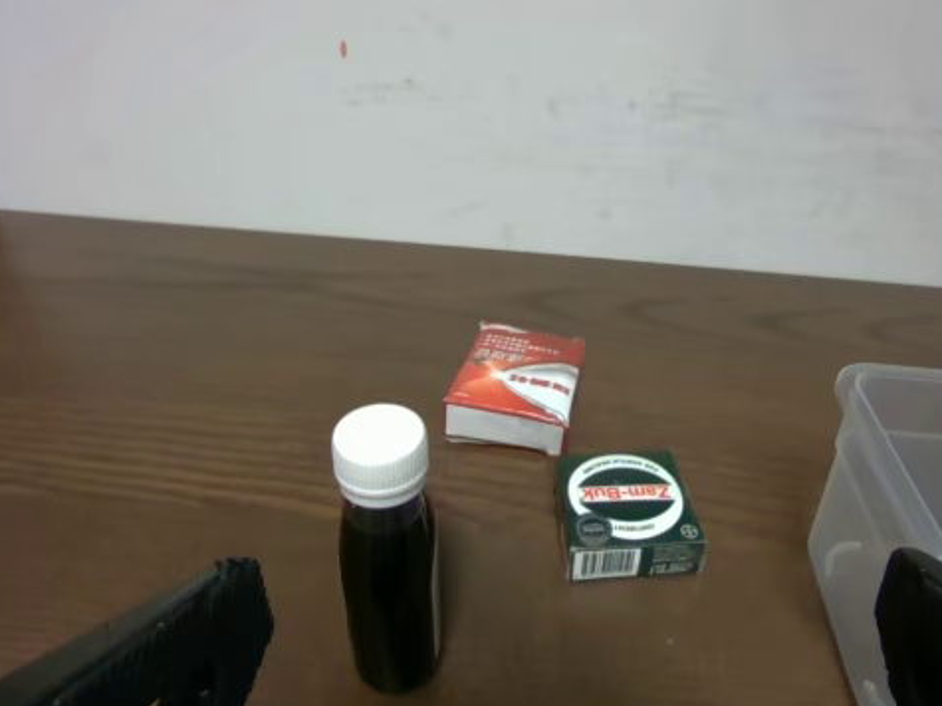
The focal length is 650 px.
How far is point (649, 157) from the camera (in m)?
0.566
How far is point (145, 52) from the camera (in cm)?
54.4
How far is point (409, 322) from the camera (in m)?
0.489
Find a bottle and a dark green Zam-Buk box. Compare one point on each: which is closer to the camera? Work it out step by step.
Bottle: pixel (387, 544), depth ≈ 20.8 cm
Dark green Zam-Buk box: pixel (629, 522), depth ≈ 29.5 cm
Depths: 20.8 < 29.5
Closer: bottle
